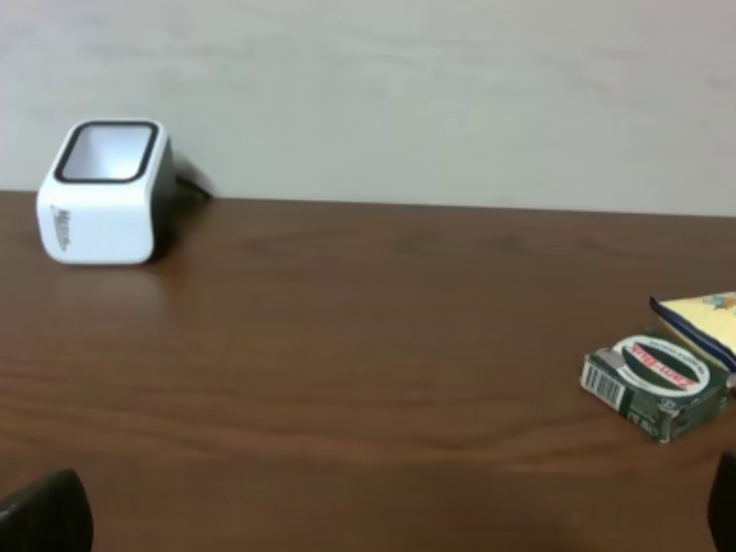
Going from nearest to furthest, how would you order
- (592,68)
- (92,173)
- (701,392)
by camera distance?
(701,392) < (92,173) < (592,68)

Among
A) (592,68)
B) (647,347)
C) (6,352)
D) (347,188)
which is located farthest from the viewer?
(347,188)

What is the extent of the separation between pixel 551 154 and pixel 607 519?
0.387 metres

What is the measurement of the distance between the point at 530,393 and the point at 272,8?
395 millimetres

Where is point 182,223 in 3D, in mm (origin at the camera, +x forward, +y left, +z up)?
(579, 173, 49)

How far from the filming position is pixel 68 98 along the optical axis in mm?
589

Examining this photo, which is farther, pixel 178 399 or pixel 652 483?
pixel 178 399

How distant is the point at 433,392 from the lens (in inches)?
14.48

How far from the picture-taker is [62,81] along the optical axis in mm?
583

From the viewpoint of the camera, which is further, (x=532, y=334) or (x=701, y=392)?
(x=532, y=334)

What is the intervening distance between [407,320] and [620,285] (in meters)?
0.182

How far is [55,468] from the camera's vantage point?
317 millimetres

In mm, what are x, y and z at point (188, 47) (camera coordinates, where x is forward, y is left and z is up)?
(559, 162, 206)

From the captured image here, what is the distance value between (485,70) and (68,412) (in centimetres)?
43.4

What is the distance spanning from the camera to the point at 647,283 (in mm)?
482

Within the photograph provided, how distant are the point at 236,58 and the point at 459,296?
0.986ft

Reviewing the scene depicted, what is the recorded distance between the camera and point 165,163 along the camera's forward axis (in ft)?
1.762

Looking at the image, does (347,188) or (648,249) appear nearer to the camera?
(648,249)

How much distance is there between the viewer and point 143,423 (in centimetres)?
34.6

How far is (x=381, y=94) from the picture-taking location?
0.567m

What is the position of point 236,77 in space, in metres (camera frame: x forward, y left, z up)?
(0.568, 0.120, 0.182)

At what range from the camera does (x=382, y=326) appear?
429mm

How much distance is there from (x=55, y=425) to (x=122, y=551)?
105 mm
